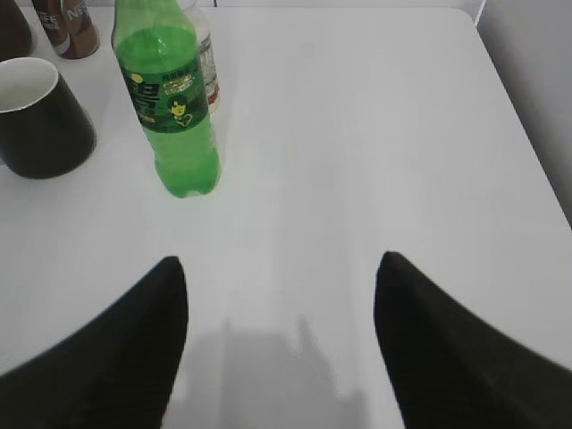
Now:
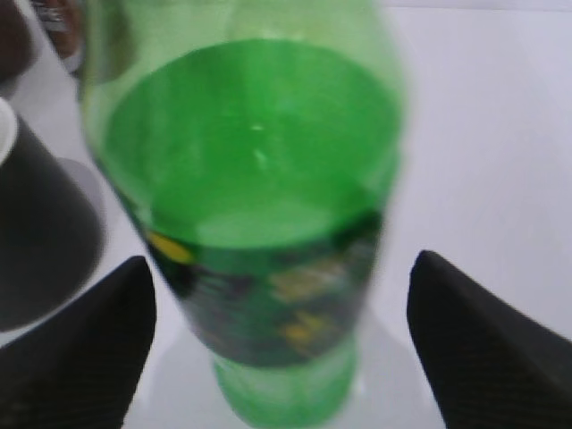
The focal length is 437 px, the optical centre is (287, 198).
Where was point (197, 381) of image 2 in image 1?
[142, 184]
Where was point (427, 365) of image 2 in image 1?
on the gripper
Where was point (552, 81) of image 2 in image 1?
[306, 57]
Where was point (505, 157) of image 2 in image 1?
[277, 93]
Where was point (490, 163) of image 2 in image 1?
[270, 96]
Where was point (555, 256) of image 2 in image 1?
[288, 129]
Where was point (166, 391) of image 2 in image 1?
[129, 188]
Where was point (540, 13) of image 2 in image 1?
[309, 21]
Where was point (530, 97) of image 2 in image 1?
[294, 66]
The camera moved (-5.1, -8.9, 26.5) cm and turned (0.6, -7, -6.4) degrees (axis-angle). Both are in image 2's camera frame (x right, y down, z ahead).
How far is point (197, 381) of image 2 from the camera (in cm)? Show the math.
Match in image 1: (142, 184)
Lens distortion: small
Corrected for the turn = (142, 184) rotated by (-0.6, 7, 6.4) degrees = (201, 176)
Disparity in y = 176 - 381 = -205 px
Pixels from centre = 176 - 198 = -22 px
Depth = (focal length * move down - pixels from centre * move ahead) / disparity = (437 * (-8.9) - (-22) * 26.5) / (-205) = (-3889.3 - (-583)) / (-205) = -3306.3 / (-205) = 16.1 cm
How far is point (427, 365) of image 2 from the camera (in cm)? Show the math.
Match in image 1: it moves with the camera, so can't triangulate
Depth by eye ~ 10.9 cm
